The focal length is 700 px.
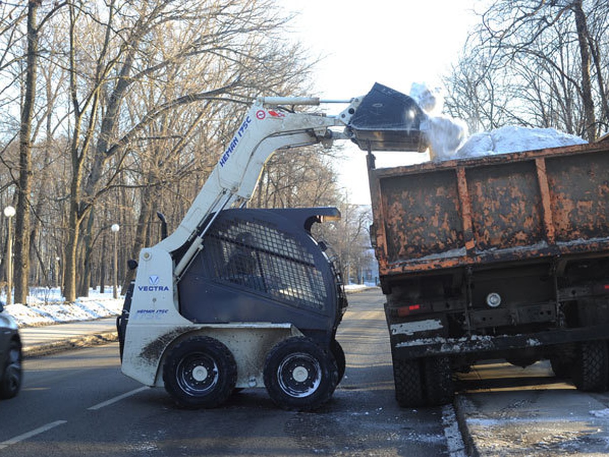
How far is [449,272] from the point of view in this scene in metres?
7.41

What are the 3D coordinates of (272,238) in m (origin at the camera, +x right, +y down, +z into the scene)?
(-0.38, 0.12, 8.30)

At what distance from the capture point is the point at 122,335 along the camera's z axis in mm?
8539

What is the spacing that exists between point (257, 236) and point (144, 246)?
96.5 ft

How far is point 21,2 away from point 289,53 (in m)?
10.1

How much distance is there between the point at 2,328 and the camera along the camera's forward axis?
28.9ft

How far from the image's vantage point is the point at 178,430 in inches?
274

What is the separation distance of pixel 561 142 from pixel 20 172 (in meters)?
19.6

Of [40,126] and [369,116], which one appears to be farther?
[40,126]

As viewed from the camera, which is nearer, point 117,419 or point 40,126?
point 117,419

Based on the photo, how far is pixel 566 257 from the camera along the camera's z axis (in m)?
7.25

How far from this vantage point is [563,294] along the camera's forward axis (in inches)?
300

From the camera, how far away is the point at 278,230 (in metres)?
8.29

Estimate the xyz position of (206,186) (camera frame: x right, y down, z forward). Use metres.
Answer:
(-1.22, -0.52, 8.74)

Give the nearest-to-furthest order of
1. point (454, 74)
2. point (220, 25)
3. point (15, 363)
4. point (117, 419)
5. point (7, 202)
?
point (117, 419) < point (15, 363) < point (220, 25) < point (454, 74) < point (7, 202)

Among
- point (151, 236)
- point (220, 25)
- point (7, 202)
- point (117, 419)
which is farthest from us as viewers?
point (7, 202)

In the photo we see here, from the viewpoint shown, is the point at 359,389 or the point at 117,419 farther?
the point at 359,389

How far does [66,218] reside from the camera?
171 ft

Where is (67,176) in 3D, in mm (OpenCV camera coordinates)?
(-18477, -4020, 54625)

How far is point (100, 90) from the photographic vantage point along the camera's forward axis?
1004 inches

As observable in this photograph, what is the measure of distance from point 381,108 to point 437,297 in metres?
2.44

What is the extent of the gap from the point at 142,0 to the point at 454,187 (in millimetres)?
15434

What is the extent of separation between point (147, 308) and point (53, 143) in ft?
97.9
